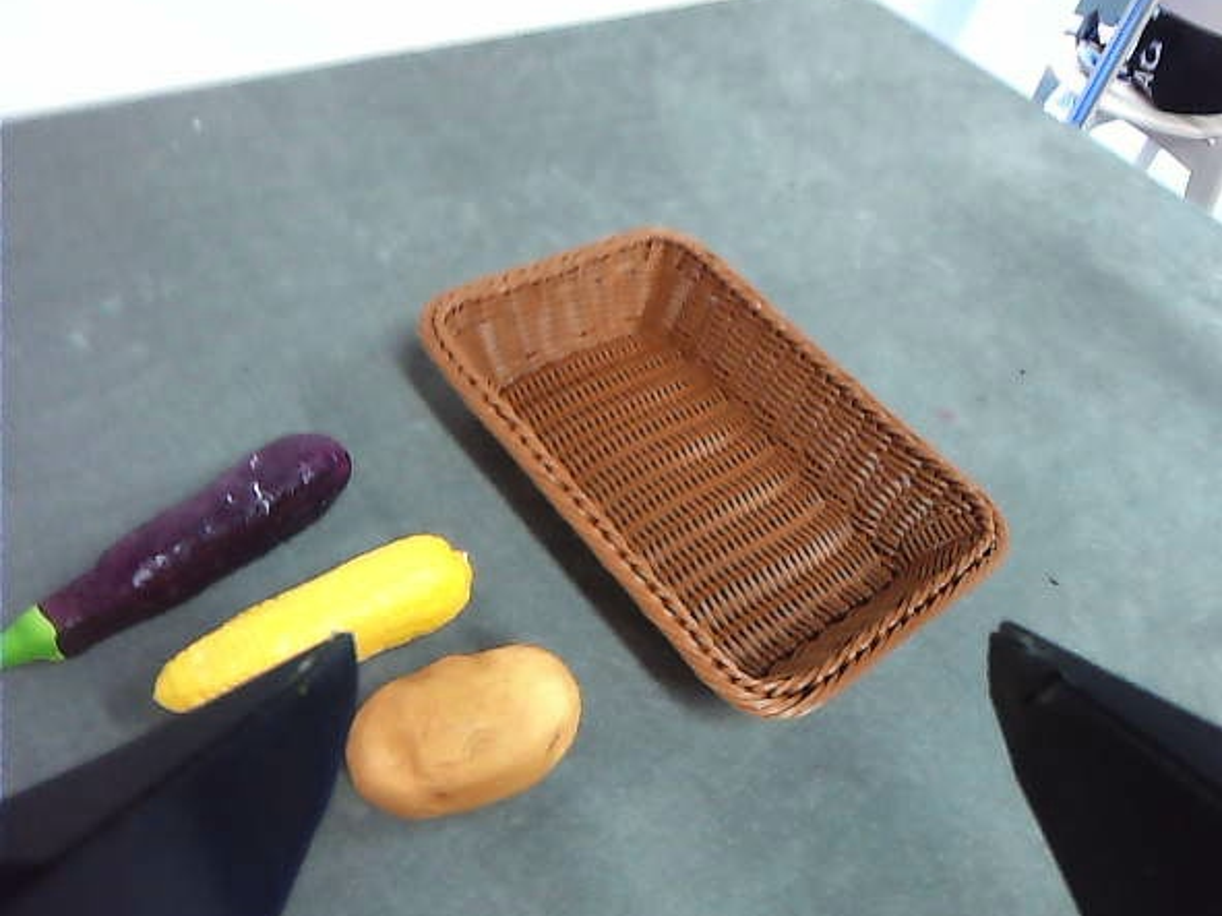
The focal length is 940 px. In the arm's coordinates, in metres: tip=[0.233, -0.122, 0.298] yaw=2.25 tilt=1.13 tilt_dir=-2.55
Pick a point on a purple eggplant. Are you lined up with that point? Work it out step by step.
Purple eggplant: pixel (193, 544)
Where the gripper would land, going straight down: below the image
Error right in the image ≈ -0.176 m
Error up in the image ≈ 0.194 m
Image right, in the arm's axes = (cos(yaw), sin(yaw)) = (cos(2.25), sin(2.25)) = (-0.628, 0.778)
Image up, in the arm's axes = (-sin(yaw), cos(yaw)) = (-0.778, -0.628)
Move = error right × image right + error up × image up = -0.176 × (-0.628, 0.778) + 0.194 × (-0.778, -0.628) = (-0.040, -0.259) m
Goal = tip + move = (0.233, -0.122) + (-0.040, -0.259) = (0.193, -0.381) m
Length of the move = √((-0.040)² + (-0.259)²) = 0.262 m
Lined up (within 0.02 m)? 0.262 ≥ 0.02, so no
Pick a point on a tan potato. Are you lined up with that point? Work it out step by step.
Tan potato: pixel (460, 730)
Where the gripper would land, going straight down: below the image
Error right in the image ≈ -0.045 m
Error up in the image ≈ 0.105 m
Image right, in the arm's axes = (cos(yaw), sin(yaw)) = (cos(2.25), sin(2.25)) = (-0.628, 0.778)
Image up, in the arm's axes = (-sin(yaw), cos(yaw)) = (-0.778, -0.628)
Move = error right × image right + error up × image up = -0.045 × (-0.628, 0.778) + 0.105 × (-0.778, -0.628) = (-0.053, -0.101) m
Goal = tip + move = (0.233, -0.122) + (-0.053, -0.101) = (0.180, -0.223) m
Length of the move = √((-0.053)² + (-0.101)²) = 0.114 m
Lined up (within 0.02 m)? 0.114 ≥ 0.02, so no
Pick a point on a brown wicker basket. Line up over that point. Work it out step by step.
Brown wicker basket: pixel (714, 470)
Where the gripper would land, going straight down: below the image
Error right in the image ≈ 0.069 m
Error up in the image ≈ 0.304 m
Image right, in the arm's axes = (cos(yaw), sin(yaw)) = (cos(2.25), sin(2.25)) = (-0.628, 0.778)
Image up, in the arm's axes = (-sin(yaw), cos(yaw)) = (-0.778, -0.628)
Move = error right × image right + error up × image up = 0.069 × (-0.628, 0.778) + 0.304 × (-0.778, -0.628) = (-0.280, -0.137) m
Goal = tip + move = (0.233, -0.122) + (-0.280, -0.137) = (-0.047, -0.259) m
Length of the move = √((-0.280)² + (-0.137)²) = 0.312 m
Lined up before the move (within 0.02 m)? 0.312 ≥ 0.02, so no
